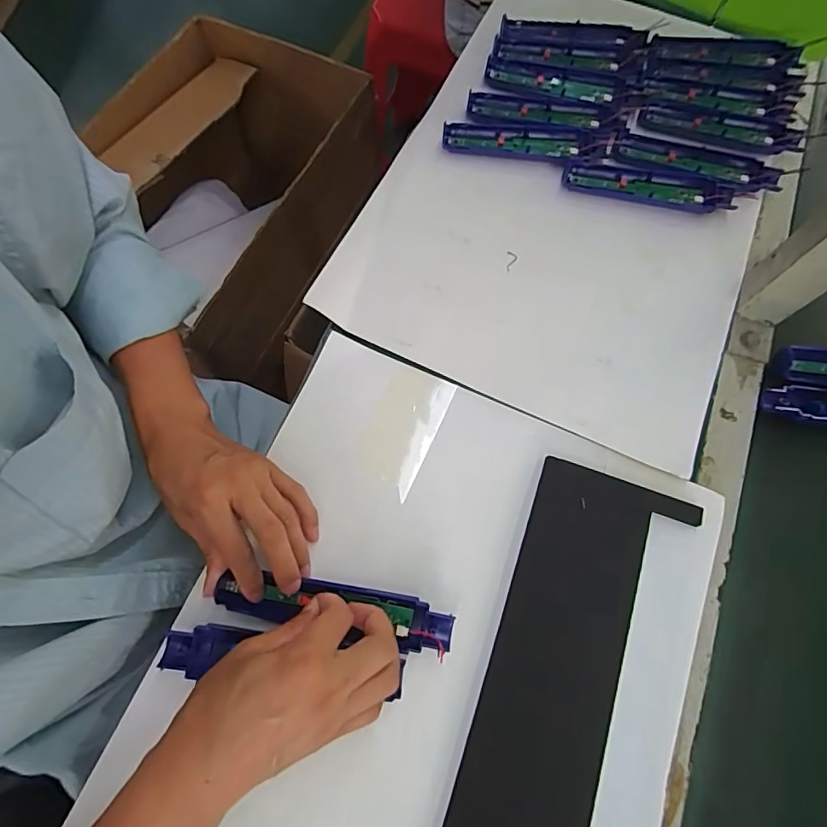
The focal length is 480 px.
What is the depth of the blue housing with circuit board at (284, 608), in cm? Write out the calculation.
Opposite edges: (216, 587), (451, 634)
True span ~ 17.7 cm
Span in the image = sqrt((451 - 216)**2 + (634 - 587)**2) = 240 px
Distance = focal length * true span / span in the image = 480 * 17.7 / 240 = 35.4 cm
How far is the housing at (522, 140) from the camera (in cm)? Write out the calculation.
Opposite edges: (442, 131), (604, 147)
True span ~ 16.9 cm
Span in the image = sqrt((604 - 442)**2 + (147 - 131)**2) = 163 px
Distance = focal length * true span / span in the image = 480 * 16.9 / 163 = 49.8 cm
